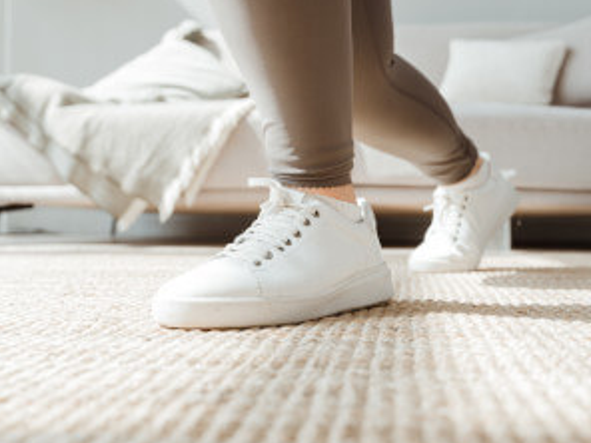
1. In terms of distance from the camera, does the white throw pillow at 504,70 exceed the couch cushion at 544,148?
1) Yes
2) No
1
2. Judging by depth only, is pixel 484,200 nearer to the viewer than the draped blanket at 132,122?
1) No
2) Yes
2
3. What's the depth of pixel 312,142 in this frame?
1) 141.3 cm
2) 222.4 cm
1
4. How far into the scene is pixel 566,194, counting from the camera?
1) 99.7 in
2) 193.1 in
1
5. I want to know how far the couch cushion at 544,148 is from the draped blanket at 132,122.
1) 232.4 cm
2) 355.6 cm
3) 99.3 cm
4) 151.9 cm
3
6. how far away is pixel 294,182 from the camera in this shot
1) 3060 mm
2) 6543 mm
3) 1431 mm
3
